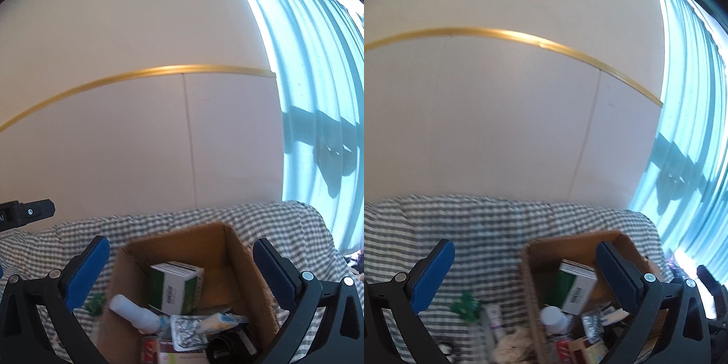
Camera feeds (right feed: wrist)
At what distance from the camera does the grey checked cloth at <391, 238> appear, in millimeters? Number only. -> 268
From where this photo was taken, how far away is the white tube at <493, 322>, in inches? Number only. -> 10
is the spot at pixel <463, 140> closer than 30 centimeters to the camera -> nope
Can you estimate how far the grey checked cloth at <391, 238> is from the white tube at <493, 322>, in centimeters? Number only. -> 31
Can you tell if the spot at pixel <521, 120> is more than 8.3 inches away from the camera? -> yep
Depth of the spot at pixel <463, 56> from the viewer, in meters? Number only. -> 0.28
